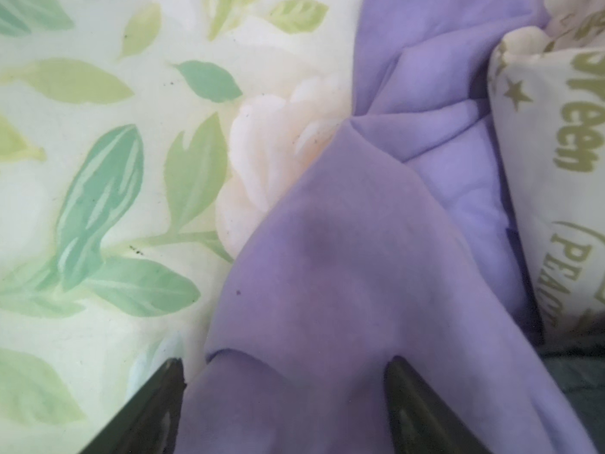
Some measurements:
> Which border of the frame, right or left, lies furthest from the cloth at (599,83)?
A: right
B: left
B: left
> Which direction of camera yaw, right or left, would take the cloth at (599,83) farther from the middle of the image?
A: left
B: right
A: left
